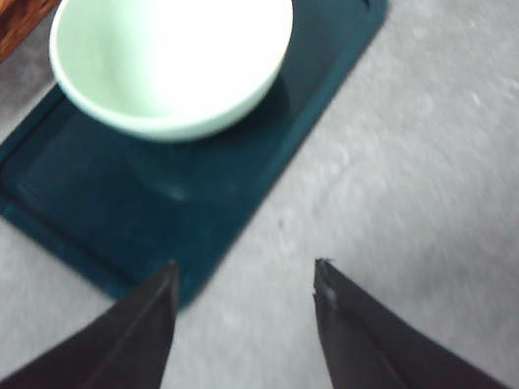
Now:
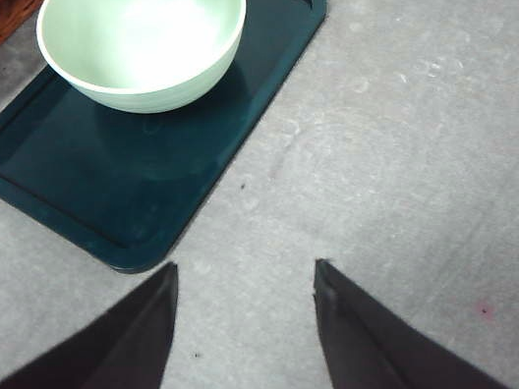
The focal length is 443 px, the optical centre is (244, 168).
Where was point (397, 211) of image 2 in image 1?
[463, 267]
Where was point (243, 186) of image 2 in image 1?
[281, 224]
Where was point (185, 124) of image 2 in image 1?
[217, 147]
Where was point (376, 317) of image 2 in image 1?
on the gripper
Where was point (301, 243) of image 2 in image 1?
hidden
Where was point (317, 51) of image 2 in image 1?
[372, 61]
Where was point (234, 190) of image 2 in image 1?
[271, 228]
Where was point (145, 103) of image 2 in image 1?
[172, 133]
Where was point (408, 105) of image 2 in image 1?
[481, 133]
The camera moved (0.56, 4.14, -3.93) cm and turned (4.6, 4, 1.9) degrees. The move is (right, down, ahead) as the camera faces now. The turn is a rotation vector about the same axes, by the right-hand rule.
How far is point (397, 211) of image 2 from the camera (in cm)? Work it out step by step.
In image 1: (463, 267)
Lens distortion: small
With the camera's turn undone = (463, 267) rotated by (-4.6, -4, -1.9) degrees = (433, 295)
Shift in y = 295 − 211 = 84 px
Pixels from centre = 295 − 168 = 127 px
Depth = (focal length × move down − pixels from centre × move ahead) / shift = (443 × 4.14 − 127 × (-3.93)) / 84 = (1834.02 − (-499.11)) / 84 = 2333.13 / 84 = 27.8 cm
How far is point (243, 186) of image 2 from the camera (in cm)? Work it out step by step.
In image 1: (281, 224)
Lens distortion: small
With the camera's turn undone = (281, 224) rotated by (-4.6, -4, -1.9) degrees = (253, 260)
Shift in y = 260 − 186 = 74 px
Pixels from centre = 260 − 168 = 92 px
Depth = (focal length × move down − pixels from centre × move ahead) / shift = (443 × 4.14 − 92 × (-3.93)) / 74 = (1834.02 − (-361.56)) / 74 = 2195.58 / 74 = 29.7 cm
